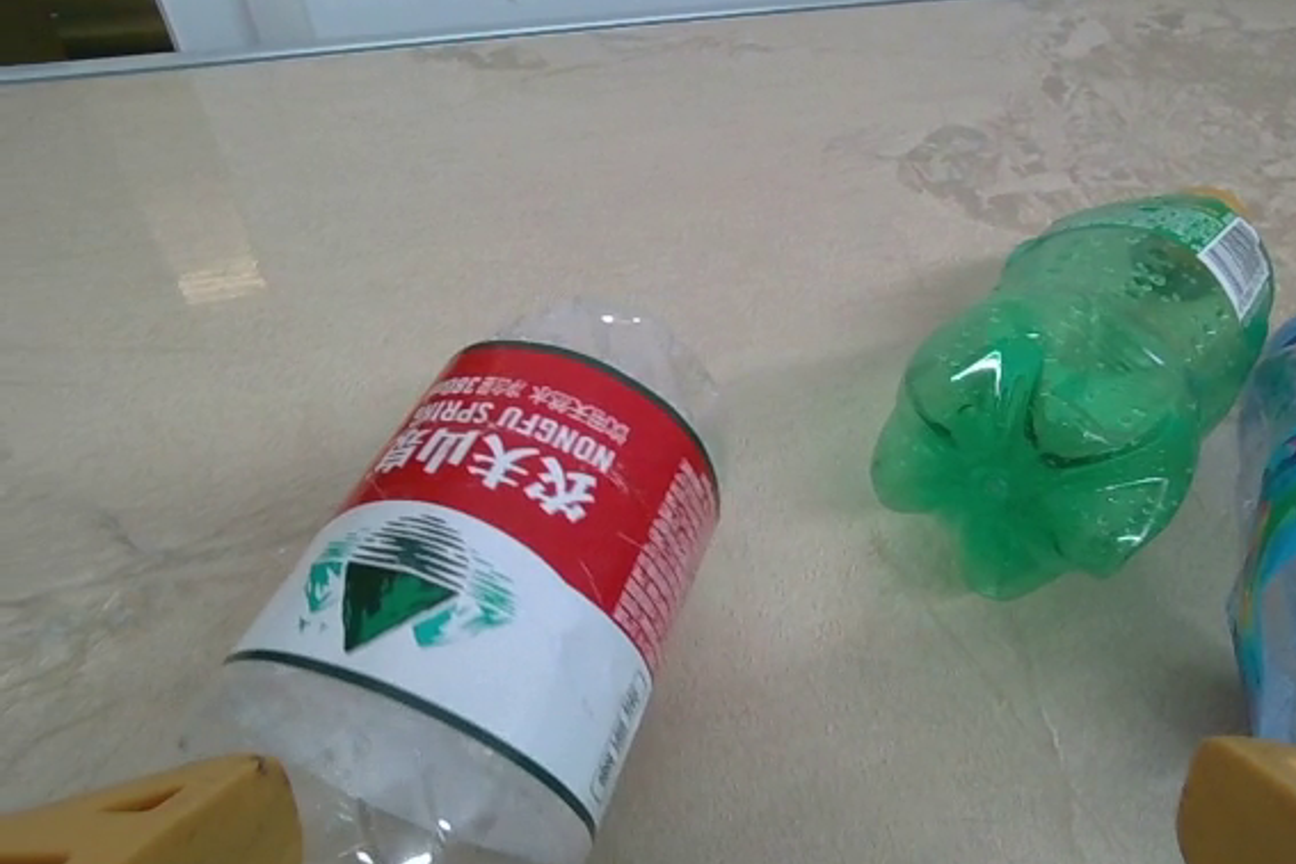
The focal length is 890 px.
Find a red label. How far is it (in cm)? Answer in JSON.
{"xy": [531, 440], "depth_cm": 13.4}
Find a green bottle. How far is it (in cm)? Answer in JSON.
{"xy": [1048, 424], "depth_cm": 16.1}
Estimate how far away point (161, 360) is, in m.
0.239
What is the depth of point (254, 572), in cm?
19.6
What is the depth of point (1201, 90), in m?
0.388
